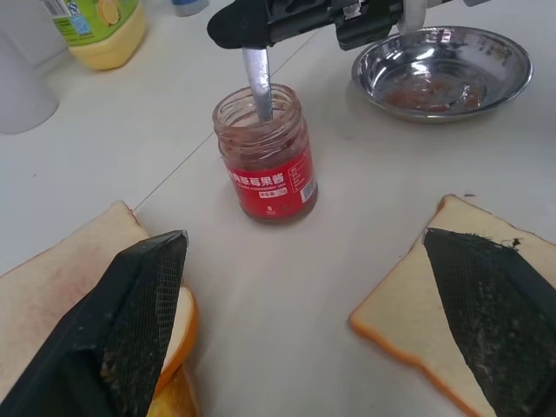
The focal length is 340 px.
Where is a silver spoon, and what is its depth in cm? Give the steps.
Position in the image: (258, 83)
Edge pixels: (254, 49), (263, 121)
Span in the image = sqrt((263 - 254)^2 + (121 - 49)^2) = 73 px
True span: about 4.0 cm
Distance from the camera = focal length * true span / span in the image = 340 * 4.0 / 73 = 18.6 cm
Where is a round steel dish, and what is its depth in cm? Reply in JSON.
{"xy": [443, 69], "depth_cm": 31.9}
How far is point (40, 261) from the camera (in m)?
0.218
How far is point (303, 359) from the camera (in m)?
0.185
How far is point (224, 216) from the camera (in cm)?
26.2
